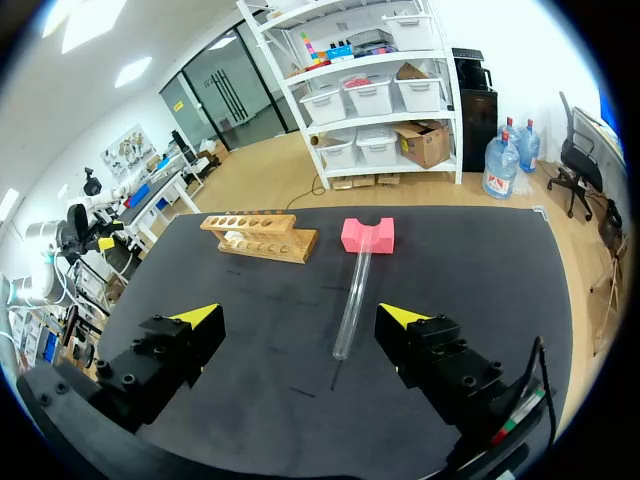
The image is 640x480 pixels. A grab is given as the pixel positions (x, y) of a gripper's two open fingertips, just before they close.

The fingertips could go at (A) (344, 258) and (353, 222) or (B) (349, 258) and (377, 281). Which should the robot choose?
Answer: A

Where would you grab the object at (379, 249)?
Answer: [[352, 263], [375, 262]]

